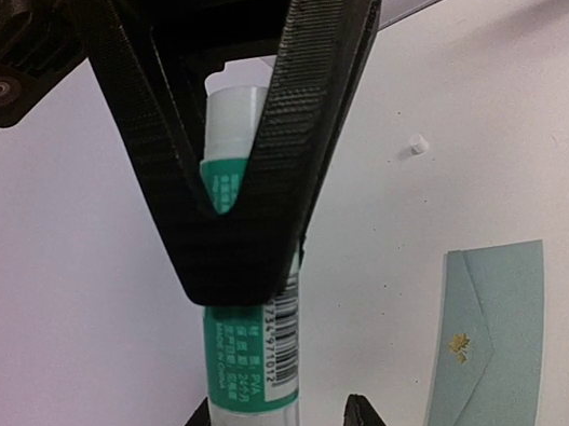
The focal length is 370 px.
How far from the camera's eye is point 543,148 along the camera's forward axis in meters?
0.336

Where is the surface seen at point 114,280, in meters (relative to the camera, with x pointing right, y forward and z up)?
(-0.282, 0.560, -0.112)

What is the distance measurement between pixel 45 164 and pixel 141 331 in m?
0.325

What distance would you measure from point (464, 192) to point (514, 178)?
0.211 feet

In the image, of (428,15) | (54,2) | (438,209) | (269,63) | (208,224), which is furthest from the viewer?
(269,63)

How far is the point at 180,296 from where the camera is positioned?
2.079ft

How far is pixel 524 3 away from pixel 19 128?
32.73 inches

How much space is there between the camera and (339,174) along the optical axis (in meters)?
0.589

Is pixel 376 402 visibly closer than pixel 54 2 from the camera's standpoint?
No

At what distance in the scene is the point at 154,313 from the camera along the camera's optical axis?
59.5cm

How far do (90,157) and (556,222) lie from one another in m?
0.674

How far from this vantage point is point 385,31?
26.24 inches

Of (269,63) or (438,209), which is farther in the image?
(269,63)

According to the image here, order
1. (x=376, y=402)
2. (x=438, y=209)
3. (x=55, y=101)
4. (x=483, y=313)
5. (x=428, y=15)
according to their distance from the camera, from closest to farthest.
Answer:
1. (x=483, y=313)
2. (x=376, y=402)
3. (x=438, y=209)
4. (x=55, y=101)
5. (x=428, y=15)

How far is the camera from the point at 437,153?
0.453 metres

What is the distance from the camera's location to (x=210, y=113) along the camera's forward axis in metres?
0.065

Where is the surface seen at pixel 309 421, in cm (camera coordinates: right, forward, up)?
(3.1, 41.9, -26.7)

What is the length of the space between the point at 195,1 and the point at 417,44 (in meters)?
0.623

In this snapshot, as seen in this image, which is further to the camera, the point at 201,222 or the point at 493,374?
the point at 493,374

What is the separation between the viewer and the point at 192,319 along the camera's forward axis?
0.639 meters

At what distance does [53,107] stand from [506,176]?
69.1cm

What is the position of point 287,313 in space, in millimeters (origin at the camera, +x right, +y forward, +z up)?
(1, 64, -18)

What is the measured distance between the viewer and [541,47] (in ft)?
1.233
